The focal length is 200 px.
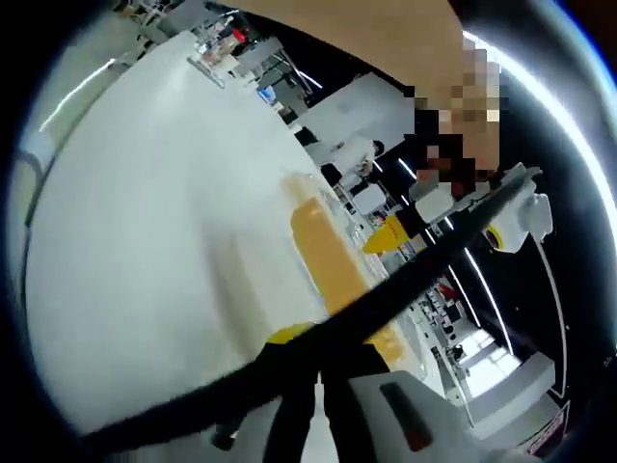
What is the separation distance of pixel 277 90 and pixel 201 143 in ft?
15.386

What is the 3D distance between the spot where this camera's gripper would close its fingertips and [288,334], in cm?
4.3

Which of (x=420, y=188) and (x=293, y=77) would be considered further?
(x=293, y=77)

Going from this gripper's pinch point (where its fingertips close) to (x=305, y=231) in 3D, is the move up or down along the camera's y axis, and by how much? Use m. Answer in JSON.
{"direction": "up", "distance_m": 0.058}

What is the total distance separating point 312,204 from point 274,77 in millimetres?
5130

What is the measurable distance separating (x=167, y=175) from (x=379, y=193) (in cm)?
267.5

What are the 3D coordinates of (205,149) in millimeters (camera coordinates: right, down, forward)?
(-136, -104, 203)

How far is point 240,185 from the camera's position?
233 millimetres

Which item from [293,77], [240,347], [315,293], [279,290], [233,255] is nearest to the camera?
[240,347]

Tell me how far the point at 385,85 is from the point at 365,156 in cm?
140.7

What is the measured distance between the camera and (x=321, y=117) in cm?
304.1

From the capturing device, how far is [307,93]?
333.9 centimetres

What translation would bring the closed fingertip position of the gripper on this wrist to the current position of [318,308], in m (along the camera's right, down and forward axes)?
(-0.011, 0.027, 0.090)

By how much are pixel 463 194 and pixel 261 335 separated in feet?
0.614

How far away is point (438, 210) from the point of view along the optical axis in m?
0.141

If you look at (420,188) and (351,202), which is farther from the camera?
(351,202)

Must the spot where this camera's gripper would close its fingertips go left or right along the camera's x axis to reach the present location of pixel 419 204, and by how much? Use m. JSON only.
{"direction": "right", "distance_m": 0.070}

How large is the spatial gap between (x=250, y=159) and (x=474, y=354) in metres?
6.430

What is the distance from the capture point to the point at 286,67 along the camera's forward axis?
3521mm

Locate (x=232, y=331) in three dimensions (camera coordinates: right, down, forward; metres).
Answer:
(-0.053, 0.059, 0.107)

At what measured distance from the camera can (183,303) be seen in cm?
8.9

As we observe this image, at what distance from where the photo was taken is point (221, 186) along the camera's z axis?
0.192 m

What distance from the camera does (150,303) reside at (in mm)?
70

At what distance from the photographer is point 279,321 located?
0.150 metres

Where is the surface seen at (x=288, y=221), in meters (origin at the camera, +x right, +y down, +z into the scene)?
(-0.045, -0.020, 0.304)

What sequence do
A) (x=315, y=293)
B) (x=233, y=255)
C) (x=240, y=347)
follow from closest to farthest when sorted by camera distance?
(x=240, y=347) → (x=233, y=255) → (x=315, y=293)

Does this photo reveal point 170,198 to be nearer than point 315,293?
Yes
